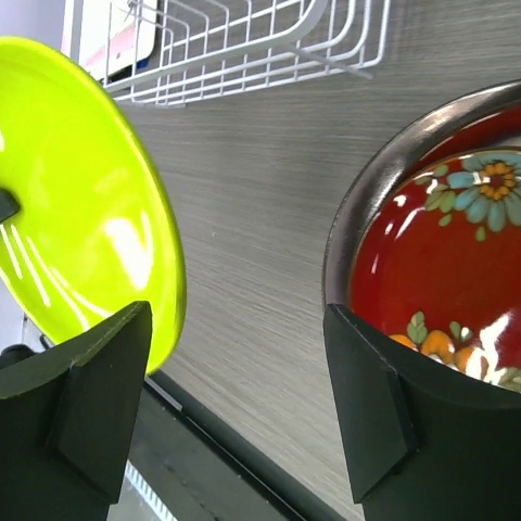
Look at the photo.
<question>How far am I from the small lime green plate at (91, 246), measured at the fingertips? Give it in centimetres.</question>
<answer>9.3</answer>
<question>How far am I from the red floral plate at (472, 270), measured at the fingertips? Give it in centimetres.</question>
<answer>14.9</answer>
